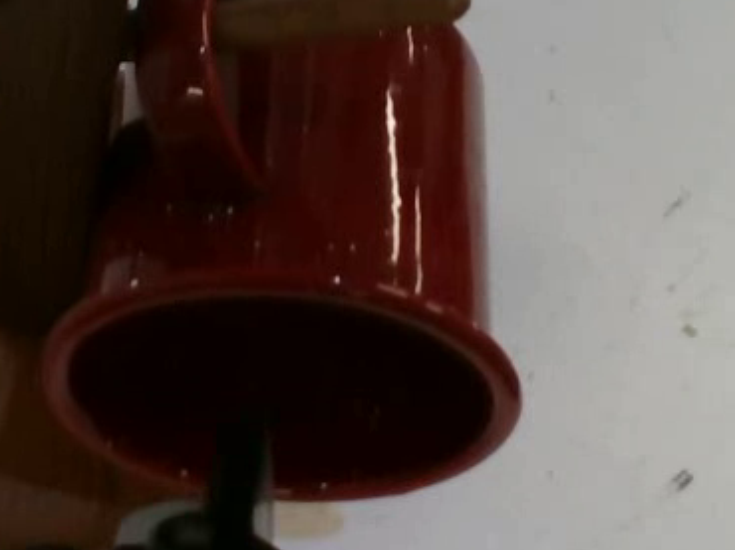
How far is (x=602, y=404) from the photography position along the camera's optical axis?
1.209 ft

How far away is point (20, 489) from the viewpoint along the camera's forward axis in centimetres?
30.6

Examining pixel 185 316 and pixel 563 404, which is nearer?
pixel 185 316

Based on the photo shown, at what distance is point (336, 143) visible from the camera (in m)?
0.230

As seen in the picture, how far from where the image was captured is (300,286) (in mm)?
215

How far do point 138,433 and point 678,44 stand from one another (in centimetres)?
26.0

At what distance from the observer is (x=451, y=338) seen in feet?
0.752

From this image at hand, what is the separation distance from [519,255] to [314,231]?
174 millimetres

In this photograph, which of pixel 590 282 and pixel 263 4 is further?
pixel 590 282

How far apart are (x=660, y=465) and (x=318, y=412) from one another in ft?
0.406

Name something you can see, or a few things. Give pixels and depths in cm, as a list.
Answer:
- red mug [312, 253]: 21.8 cm

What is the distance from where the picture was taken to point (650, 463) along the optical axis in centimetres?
36.4

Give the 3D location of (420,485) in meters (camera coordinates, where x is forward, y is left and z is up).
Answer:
(0.280, -0.012, -0.049)

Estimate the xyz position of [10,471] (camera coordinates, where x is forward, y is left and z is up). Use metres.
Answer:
(0.307, 0.091, -0.050)

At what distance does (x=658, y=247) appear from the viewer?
398 mm

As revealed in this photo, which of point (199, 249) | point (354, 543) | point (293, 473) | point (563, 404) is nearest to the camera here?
point (199, 249)

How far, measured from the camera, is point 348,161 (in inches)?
9.01

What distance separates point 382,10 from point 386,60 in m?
0.052
